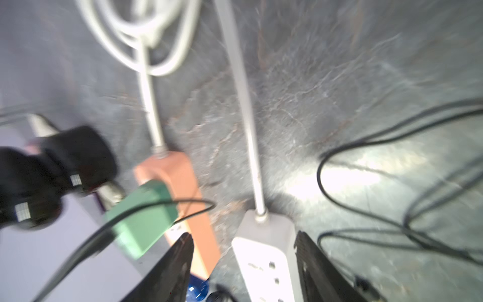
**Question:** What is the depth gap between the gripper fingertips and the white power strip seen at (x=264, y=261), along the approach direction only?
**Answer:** Estimated 2.6 centimeters.

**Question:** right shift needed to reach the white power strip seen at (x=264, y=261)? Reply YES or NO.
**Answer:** YES

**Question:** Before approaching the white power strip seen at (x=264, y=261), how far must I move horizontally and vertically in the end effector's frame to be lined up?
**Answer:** Move the gripper 1.8 centimeters right and 5.8 centimeters down.

